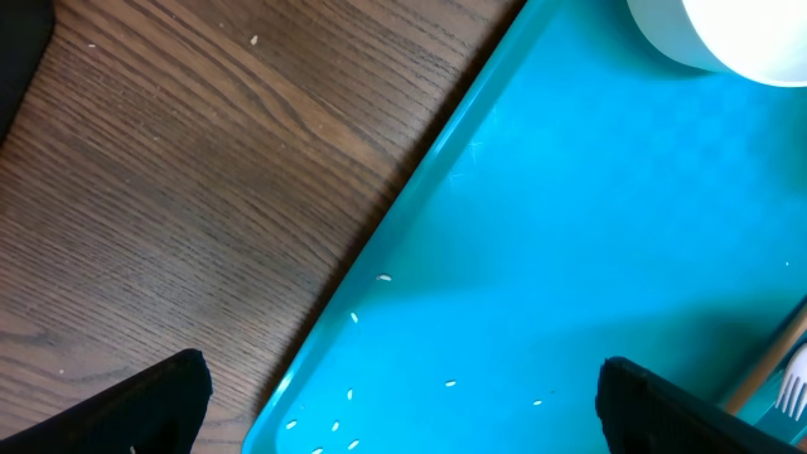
What is the current distance between the fingertips and the teal tray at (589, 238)? The fingertips are 15.4 cm from the teal tray.
What is the current distance between the fingertips and the cup? The fingertips are 20.6 cm from the cup.
